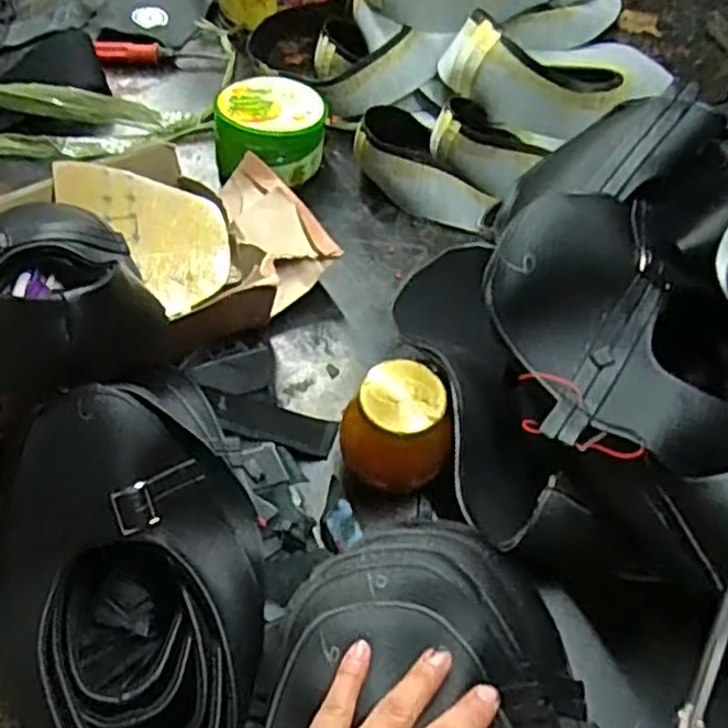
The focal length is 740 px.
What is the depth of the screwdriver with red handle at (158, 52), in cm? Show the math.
Endpoints: (94, 51), (226, 56)
Real span: about 14.6 cm
Span in the image = sqrt((226 - 94)^2 + (56 - 51)^2) = 132 px
Depth = focal length * real span / span in the image = 740 * 14.6 / 132 = 81.8 cm
